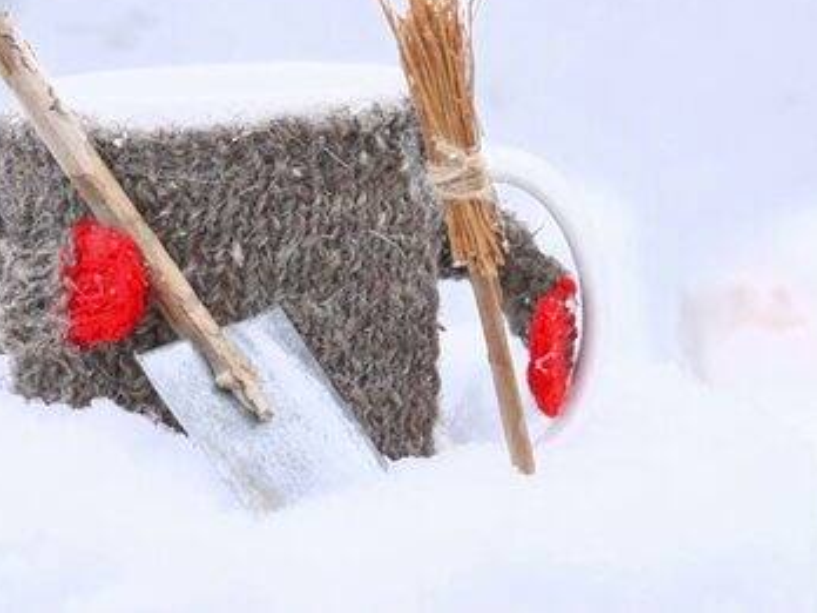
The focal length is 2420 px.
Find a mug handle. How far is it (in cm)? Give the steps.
Pixel: (574, 238)
Edges: (531, 153), (576, 414)
Size in the image = √((576 - 531)² + (414 - 153)²) = 265 px
Actual size ≈ 5.3 cm
Distance = focal length × actual size / size in the image = 2420 × 5.3 / 265 = 48.4 cm
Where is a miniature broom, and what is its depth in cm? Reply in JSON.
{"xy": [458, 172], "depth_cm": 46.0}
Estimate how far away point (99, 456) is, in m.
0.45
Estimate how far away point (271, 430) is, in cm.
45.6
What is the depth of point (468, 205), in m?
0.46
